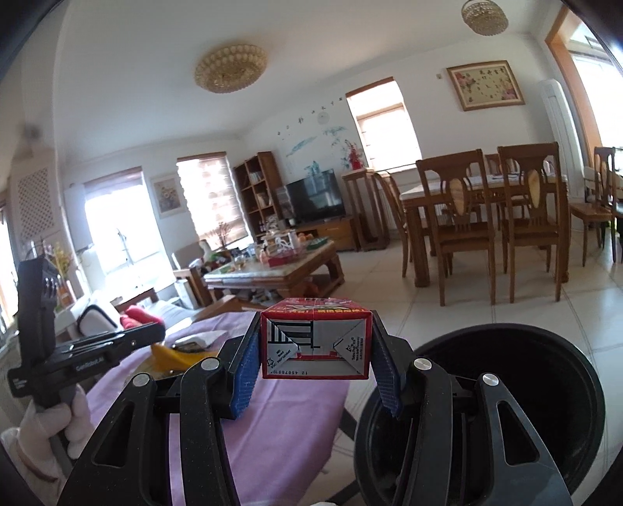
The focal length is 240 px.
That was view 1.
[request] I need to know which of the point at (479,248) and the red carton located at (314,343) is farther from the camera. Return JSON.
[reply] {"value": "point at (479,248)"}
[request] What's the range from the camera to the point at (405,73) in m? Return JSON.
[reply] {"value_m": 2.49}
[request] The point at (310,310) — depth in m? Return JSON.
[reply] {"value_m": 0.10}
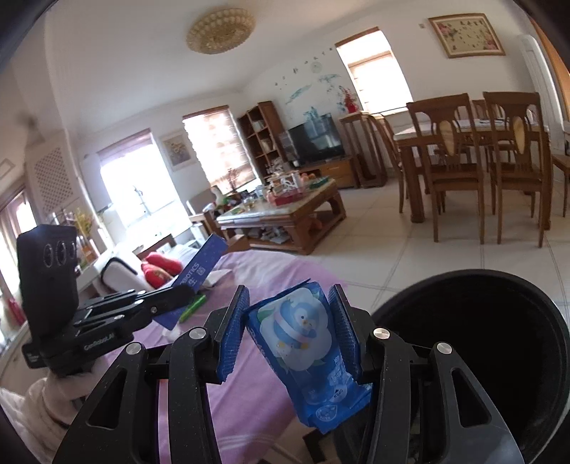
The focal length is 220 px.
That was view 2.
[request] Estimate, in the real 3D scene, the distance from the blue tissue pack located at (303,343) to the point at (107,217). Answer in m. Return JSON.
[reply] {"value_m": 3.85}
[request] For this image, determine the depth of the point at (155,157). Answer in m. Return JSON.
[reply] {"value_m": 3.20}
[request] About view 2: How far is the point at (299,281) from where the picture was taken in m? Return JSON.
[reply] {"value_m": 0.39}
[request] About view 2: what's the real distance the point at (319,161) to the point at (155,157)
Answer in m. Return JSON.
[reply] {"value_m": 2.90}
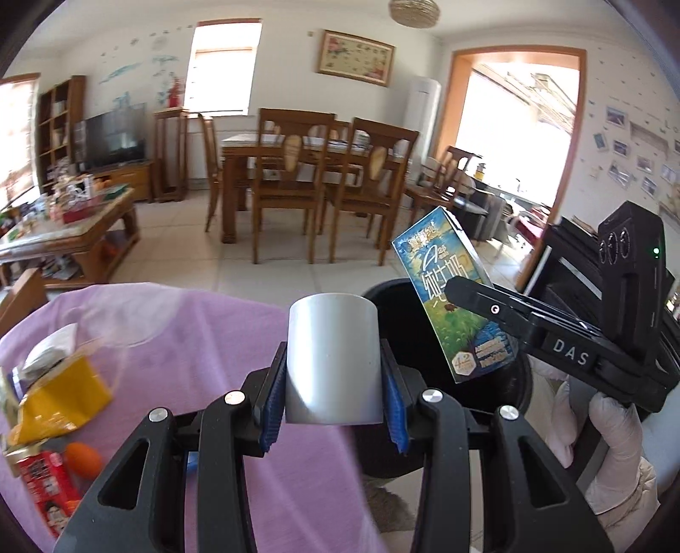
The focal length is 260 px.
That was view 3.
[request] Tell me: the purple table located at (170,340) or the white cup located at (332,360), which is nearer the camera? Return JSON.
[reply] {"value": "white cup"}
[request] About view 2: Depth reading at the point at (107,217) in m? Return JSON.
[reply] {"value_m": 2.66}
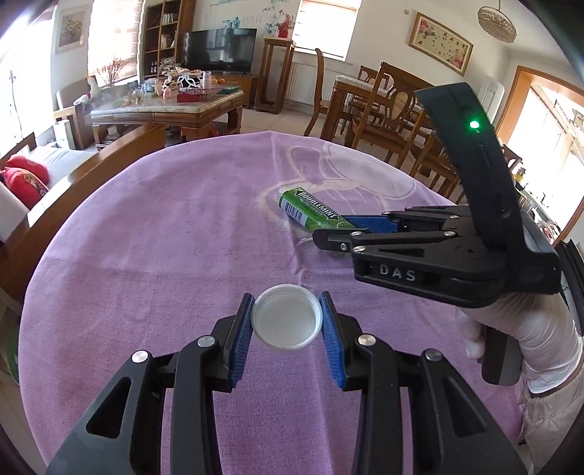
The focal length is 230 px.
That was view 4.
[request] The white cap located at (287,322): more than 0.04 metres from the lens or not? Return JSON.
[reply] {"value": true}
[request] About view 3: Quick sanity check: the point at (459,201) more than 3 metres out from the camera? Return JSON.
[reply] {"value": false}
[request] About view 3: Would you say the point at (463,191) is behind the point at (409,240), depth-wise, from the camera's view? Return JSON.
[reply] {"value": true}
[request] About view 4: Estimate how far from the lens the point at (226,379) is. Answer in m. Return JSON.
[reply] {"value_m": 0.06}
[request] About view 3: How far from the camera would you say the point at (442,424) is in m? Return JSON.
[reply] {"value_m": 0.06}
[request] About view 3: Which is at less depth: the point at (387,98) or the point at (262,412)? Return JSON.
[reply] {"value": "point at (262,412)"}
